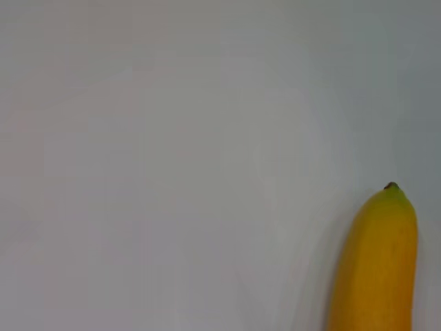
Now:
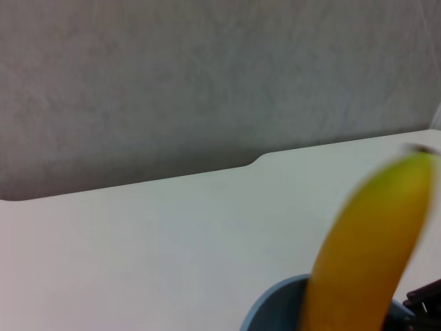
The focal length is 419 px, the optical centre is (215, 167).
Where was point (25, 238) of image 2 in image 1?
[233, 15]
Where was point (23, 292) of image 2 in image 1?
[238, 65]
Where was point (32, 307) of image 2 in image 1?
[249, 80]
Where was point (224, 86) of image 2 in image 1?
out of view
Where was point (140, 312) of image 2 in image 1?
[369, 105]
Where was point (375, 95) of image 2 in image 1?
out of view
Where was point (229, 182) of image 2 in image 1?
out of view
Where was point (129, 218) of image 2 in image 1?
[345, 13]
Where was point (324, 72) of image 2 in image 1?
out of view
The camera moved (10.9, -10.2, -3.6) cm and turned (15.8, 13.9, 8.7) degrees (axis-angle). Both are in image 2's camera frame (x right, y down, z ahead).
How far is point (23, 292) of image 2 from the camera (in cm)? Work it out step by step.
Same point in image 1: (238, 65)
Lens distortion: small
With the camera's turn undone = (238, 65) rotated by (-15.8, -13.9, -8.7) degrees = (129, 187)
Shift in x = 129 - 23 = 106 px
Pixels from centre = 129 - 215 = -86 px
Depth = (focal length · move right - pixels from centre · move ahead) / shift = (419 · 10.9 - (-86) · (-3.6)) / 106 = (4567.1 - 309.6) / 106 = 4257.5 / 106 = 40.2 cm
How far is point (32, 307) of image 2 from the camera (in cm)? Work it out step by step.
Same point in image 1: (249, 80)
Lens distortion: small
With the camera's turn undone = (249, 80) rotated by (-15.8, -13.9, -8.7) degrees = (142, 200)
Shift in x = 142 - 32 = 110 px
Pixels from centre = 142 - 215 = -73 px
Depth = (focal length · move right - pixels from centre · move ahead) / shift = (419 · 10.9 - (-73) · (-3.6)) / 110 = (4567.1 - 262.8) / 110 = 4304.3 / 110 = 39.1 cm
